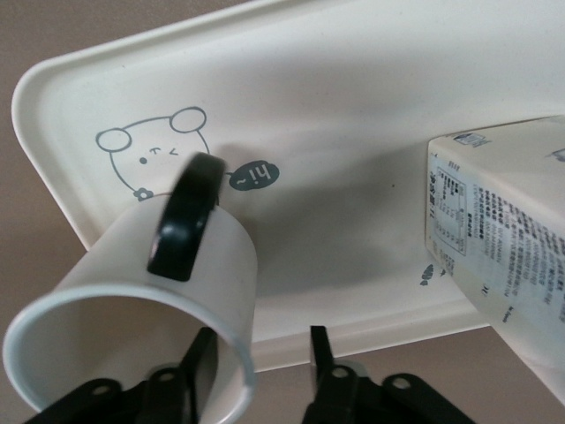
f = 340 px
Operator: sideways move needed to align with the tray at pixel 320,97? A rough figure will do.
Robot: 3 centimeters right.
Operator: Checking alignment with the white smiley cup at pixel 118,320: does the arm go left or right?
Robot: Easy: left.
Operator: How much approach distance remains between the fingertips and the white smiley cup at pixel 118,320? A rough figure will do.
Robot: Around 2 centimeters forward.
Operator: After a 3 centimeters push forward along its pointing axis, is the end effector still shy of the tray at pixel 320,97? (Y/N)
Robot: N
